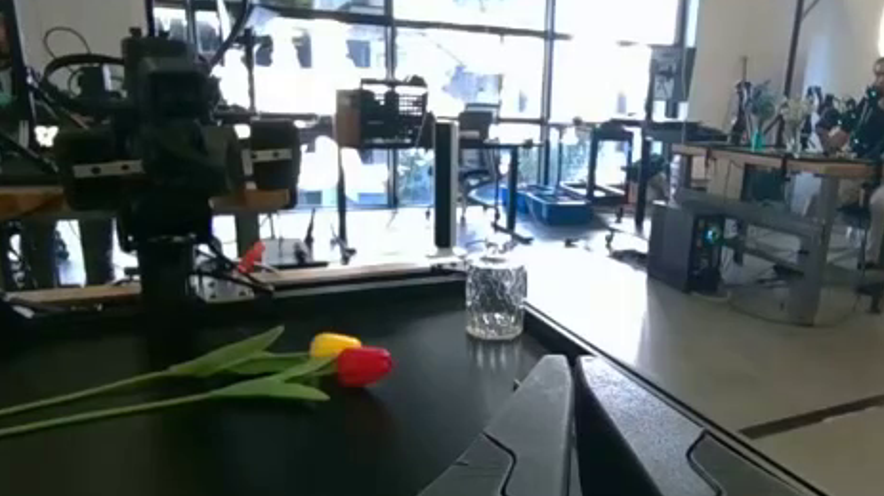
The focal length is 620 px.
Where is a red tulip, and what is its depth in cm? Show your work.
Pixel: (365, 363)
Opposite edges: (336, 367), (392, 367)
Span in pixels = 392 - 336 = 56 px
True span ≈ 4.7 cm
Distance = focal length · true span / span in pixels = 620 · 4.7 / 56 = 52.0 cm
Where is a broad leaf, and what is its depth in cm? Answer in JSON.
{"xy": [233, 353], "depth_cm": 56.0}
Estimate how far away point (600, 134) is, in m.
5.179
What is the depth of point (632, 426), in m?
0.077
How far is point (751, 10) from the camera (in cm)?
474.8
